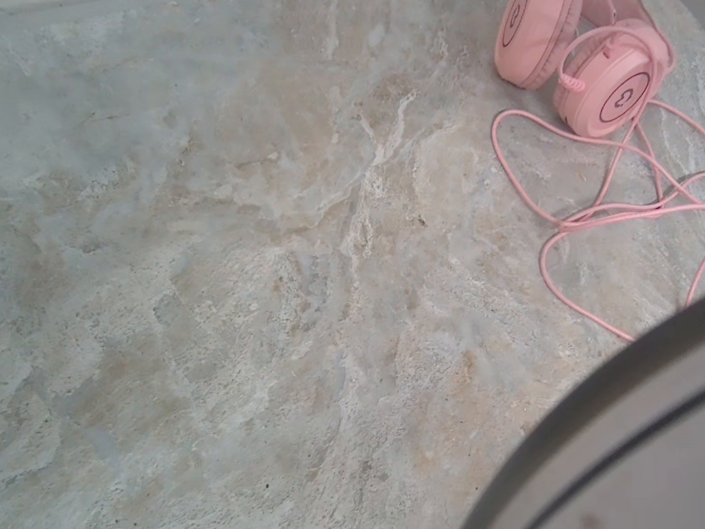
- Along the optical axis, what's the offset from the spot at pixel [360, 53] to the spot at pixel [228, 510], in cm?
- Approximately -16.9 cm.
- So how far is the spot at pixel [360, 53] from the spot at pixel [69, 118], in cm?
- Approximately 23.9 cm.
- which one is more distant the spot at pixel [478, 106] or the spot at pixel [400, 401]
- The spot at pixel [478, 106].
